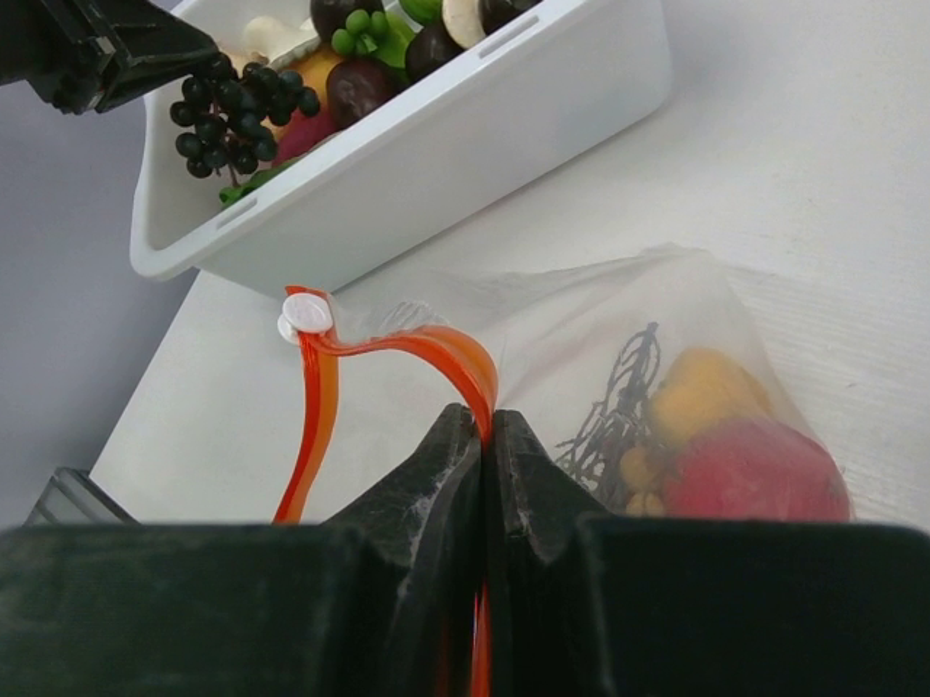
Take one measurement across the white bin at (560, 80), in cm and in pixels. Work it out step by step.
Actual span ≈ 40.6 cm
Edges: (133, 213), (667, 93)
Span in pixels = sqrt((667 - 133)^2 + (213 - 93)^2) = 547 px
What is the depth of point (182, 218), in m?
0.501
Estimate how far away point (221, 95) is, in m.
0.441
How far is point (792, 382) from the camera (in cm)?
35.3
